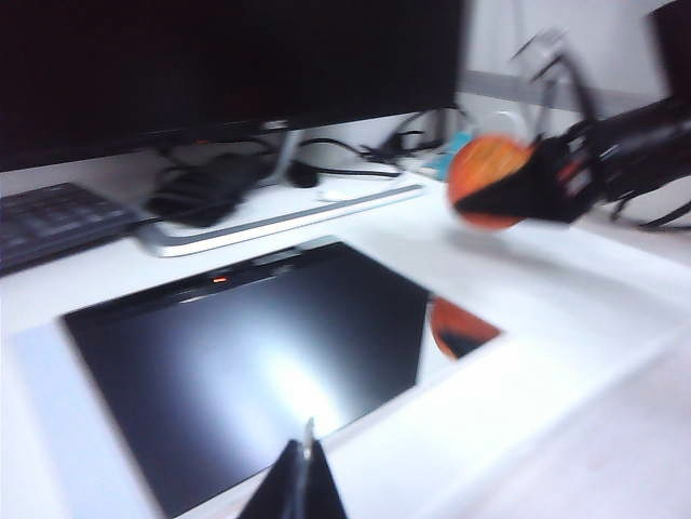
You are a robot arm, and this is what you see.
Question: Which way should the end effector shift to line up with the black keyboard at column 51, row 221, left or right?
Answer: left

Question: The black keyboard at column 51, row 221: how far in front of the fingers, along the direction the hand points? [inches] Round it.
Answer: 12

